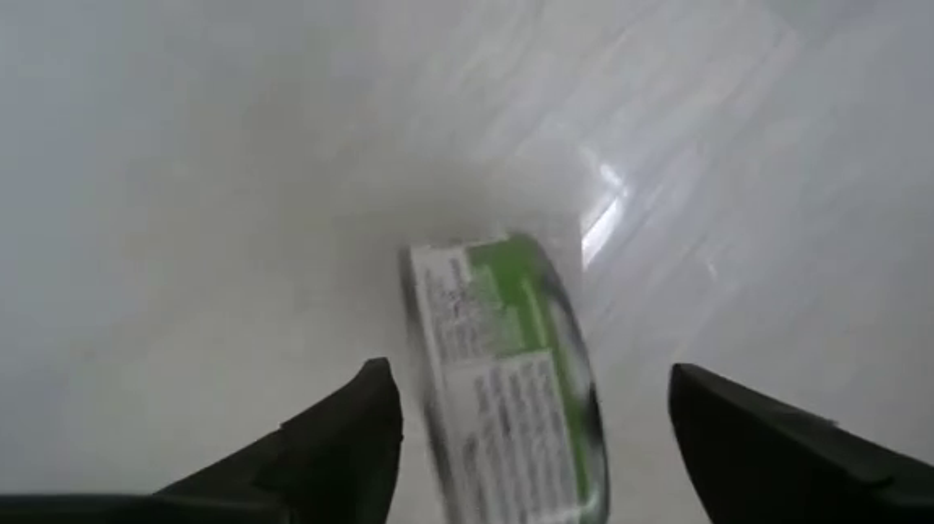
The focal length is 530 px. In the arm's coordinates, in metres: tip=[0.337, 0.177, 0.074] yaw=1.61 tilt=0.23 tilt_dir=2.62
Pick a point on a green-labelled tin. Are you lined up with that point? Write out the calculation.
Green-labelled tin: pixel (507, 385)
Spot straight below the gripper: (541, 383)
Offset right in the picture ≈ -0.008 m
Offset up in the picture ≈ 0.002 m
Picture right, in the arm's axes = (cos(yaw), sin(yaw)) = (cos(1.61), sin(1.61)) = (-0.039, 0.999)
Picture up, in the arm's axes = (-sin(yaw), cos(yaw)) = (-0.999, -0.039)
Move = offset right × picture right + offset up × picture up = -0.008 × (-0.039, 0.999) + 0.002 × (-0.999, -0.039) = (-0.002, -0.008) m
Target = tip + move = (0.337, 0.177) + (-0.002, -0.008) = (0.335, 0.169) m
Length of the move = √((-0.002)² + (-0.008)²) = 0.008 m
Lined up (within 0.02 m)? 0.008 < 0.02, so yes
